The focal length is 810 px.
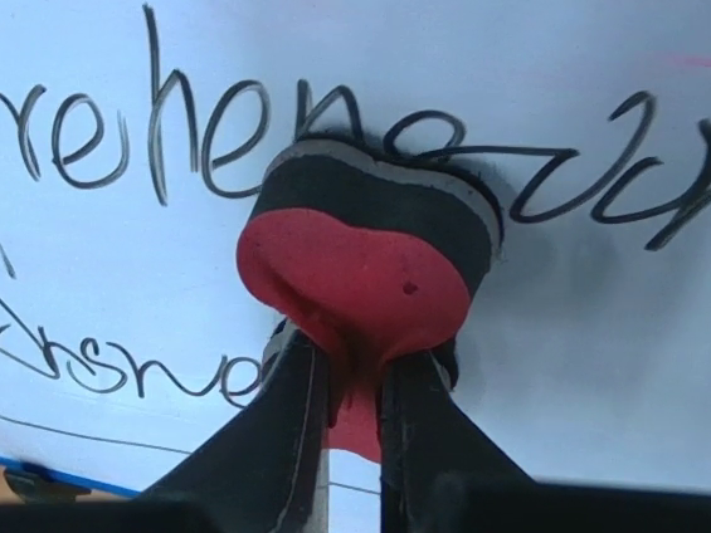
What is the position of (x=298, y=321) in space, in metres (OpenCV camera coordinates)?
(-0.009, 0.008, 0.124)

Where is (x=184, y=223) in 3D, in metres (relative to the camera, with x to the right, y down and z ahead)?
(-0.034, -0.009, 0.159)

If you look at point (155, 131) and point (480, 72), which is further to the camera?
point (155, 131)

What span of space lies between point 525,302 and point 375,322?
36mm

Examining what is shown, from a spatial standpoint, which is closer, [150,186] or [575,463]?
[150,186]

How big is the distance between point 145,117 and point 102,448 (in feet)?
0.437

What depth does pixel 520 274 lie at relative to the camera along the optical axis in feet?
0.468

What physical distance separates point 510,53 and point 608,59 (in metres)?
0.013

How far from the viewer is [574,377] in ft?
0.514

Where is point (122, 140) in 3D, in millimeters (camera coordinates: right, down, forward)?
(-42, -23, 147)

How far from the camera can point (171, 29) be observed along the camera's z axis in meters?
0.127

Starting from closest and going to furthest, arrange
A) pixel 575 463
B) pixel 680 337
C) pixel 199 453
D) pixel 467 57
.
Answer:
pixel 199 453 → pixel 467 57 → pixel 680 337 → pixel 575 463

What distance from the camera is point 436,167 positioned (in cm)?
13.1

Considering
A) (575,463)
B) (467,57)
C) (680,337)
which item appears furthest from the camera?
(575,463)

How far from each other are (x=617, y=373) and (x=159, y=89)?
9.8cm

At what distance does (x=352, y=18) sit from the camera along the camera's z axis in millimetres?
117

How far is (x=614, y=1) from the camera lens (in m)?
0.106

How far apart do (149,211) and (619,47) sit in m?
0.093

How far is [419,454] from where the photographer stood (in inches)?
3.47

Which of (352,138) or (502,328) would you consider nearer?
(352,138)

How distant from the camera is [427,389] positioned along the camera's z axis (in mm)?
110

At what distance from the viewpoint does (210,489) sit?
0.258 feet

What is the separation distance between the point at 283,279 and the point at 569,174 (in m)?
0.047
